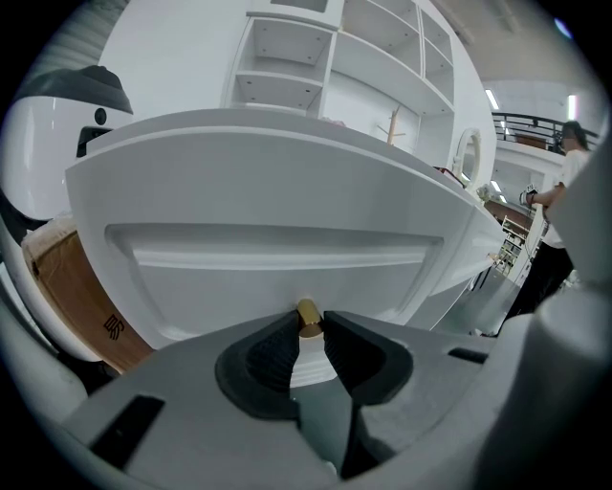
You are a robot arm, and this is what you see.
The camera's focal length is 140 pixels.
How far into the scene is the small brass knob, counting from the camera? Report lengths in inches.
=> Maybe 4 inches.
